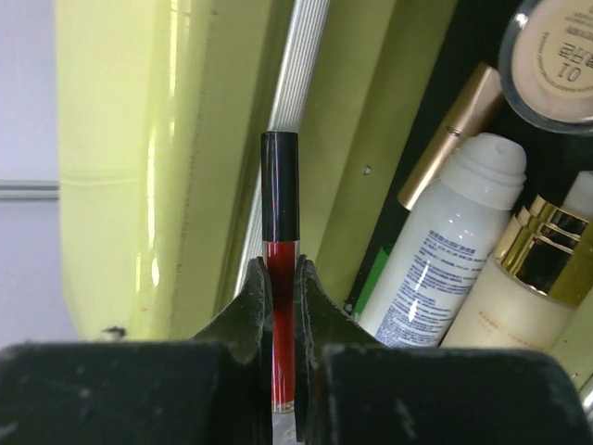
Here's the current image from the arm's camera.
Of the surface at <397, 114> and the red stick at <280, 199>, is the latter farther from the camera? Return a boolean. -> false
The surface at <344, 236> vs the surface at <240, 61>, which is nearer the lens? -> surface at <240, 61>
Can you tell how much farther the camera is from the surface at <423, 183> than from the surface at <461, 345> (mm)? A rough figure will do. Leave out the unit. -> 27
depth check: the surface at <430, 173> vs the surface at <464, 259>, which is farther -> surface at <430, 173>
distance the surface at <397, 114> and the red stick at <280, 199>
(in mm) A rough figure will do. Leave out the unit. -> 119
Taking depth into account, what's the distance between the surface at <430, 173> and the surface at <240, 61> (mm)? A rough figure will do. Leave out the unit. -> 119
